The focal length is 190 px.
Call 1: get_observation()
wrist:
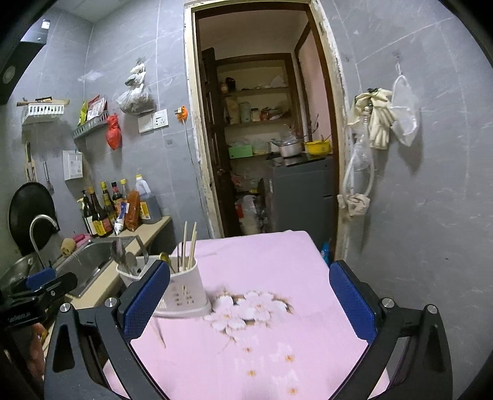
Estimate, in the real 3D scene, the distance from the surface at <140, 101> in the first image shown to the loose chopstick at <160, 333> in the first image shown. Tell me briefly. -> About 90.5 centimeters, straight-line.
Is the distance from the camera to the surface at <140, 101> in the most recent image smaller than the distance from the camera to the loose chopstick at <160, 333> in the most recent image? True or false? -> false
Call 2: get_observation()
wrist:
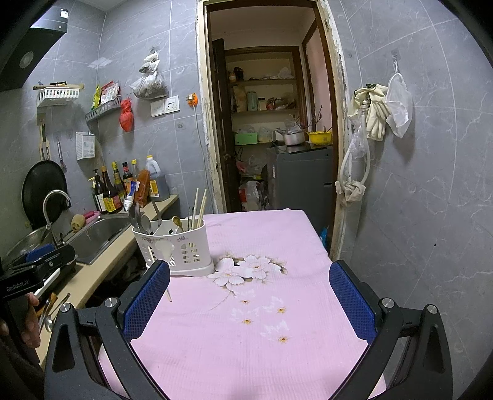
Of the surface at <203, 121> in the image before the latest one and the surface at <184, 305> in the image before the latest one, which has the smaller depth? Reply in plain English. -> Going with the surface at <184, 305> in the image before the latest one.
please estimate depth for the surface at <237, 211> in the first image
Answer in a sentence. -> Its depth is about 187.9 centimeters.
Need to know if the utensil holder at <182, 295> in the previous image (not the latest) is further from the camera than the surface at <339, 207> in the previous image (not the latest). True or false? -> false
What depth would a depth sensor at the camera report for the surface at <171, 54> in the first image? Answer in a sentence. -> The depth is 66.6 centimeters.
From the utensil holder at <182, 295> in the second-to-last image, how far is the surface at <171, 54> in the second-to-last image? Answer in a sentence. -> It's about 104.3 centimeters.
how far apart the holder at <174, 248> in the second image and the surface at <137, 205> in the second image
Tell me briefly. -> 13.3 centimeters or so.
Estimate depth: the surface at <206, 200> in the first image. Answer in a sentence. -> The surface at <206, 200> in the first image sits about 93.9 centimeters away.
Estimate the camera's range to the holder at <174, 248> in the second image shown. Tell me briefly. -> Depth: 39.1 centimeters.
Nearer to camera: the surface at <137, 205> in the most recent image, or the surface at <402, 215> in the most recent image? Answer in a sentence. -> The surface at <137, 205> in the most recent image is closer.
